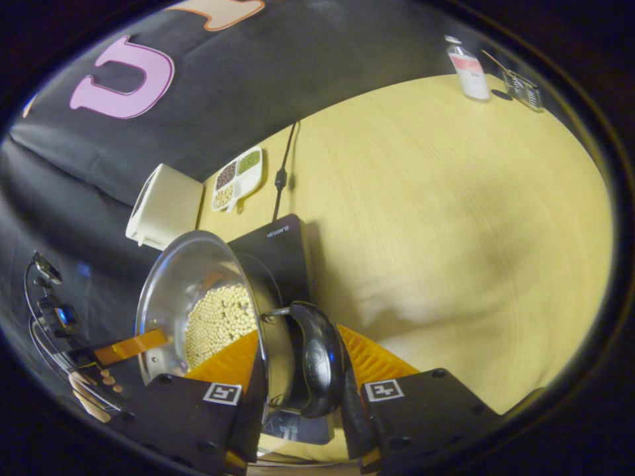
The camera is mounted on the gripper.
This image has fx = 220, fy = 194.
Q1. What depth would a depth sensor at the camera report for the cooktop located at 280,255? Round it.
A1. 26 cm.

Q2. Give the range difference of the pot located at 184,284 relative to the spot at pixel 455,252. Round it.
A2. 4 cm behind.

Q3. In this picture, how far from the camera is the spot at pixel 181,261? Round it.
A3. It's about 24 cm away.

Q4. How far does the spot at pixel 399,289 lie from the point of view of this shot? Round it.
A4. That's 23 cm.

